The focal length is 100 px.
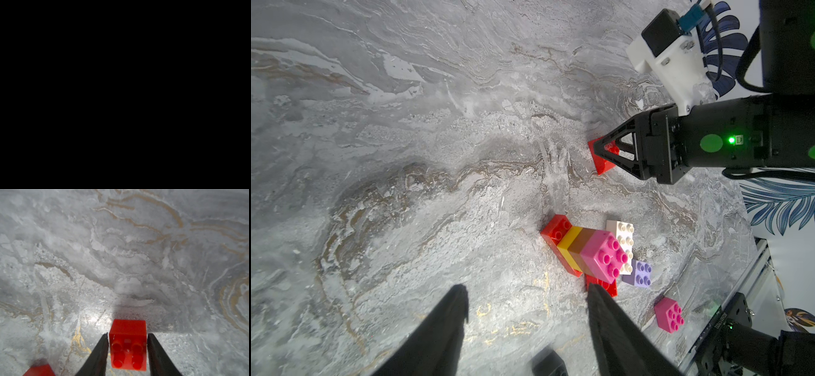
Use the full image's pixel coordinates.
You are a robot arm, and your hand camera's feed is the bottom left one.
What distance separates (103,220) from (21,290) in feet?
0.36

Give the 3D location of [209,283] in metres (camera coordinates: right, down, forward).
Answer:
(0.074, 0.001, 0.087)

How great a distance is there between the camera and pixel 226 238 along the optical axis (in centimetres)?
7.7

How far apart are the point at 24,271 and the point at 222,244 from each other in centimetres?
18.2

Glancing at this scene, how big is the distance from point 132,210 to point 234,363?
0.17 meters

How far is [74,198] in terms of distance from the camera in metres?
0.09

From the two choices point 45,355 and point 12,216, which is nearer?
point 12,216

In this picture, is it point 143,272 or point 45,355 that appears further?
point 45,355

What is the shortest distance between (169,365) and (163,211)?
0.322 feet

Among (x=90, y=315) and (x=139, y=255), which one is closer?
(x=139, y=255)

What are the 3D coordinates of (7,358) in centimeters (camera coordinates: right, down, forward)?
(-15.1, 9.3, 14.5)

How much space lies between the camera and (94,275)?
0.10 meters

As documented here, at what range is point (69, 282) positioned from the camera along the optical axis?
105 millimetres

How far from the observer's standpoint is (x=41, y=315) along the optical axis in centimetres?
11.9

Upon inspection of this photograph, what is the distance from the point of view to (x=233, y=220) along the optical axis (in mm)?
74

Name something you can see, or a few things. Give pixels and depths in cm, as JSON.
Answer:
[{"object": "small red brick", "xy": [127, 344], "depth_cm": 8.5}]

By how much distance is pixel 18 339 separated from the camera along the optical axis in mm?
133

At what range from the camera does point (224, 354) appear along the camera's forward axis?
10.1 centimetres
